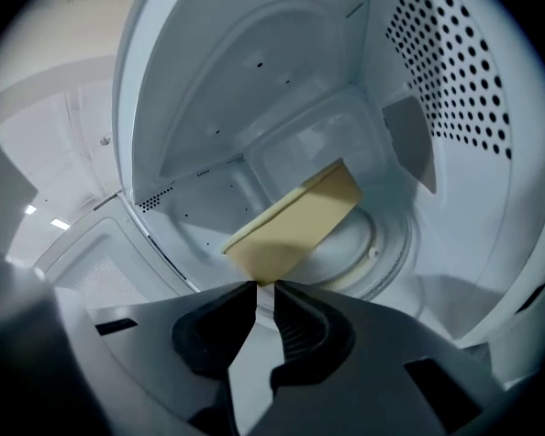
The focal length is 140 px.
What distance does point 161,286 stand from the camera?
0.541ft

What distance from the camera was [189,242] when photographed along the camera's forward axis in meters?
0.21

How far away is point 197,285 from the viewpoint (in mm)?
206

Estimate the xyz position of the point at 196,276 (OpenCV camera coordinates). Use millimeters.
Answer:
(-127, 101, 209)

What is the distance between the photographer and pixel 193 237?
0.22 m

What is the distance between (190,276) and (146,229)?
10.2 cm

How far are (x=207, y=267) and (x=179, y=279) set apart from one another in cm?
5.5

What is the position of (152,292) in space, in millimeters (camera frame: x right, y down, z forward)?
(-178, 114, 155)

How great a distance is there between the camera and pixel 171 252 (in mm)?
184

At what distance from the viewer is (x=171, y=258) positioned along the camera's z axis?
18.2 centimetres

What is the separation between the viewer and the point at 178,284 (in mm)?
184

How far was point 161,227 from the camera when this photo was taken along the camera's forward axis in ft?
0.59
